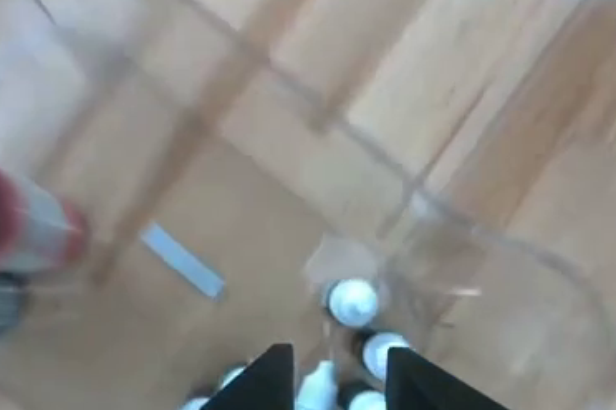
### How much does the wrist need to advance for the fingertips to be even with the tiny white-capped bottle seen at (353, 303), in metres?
About 0.09 m along the axis.

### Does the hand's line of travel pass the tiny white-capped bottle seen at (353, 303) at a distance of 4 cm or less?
Yes.

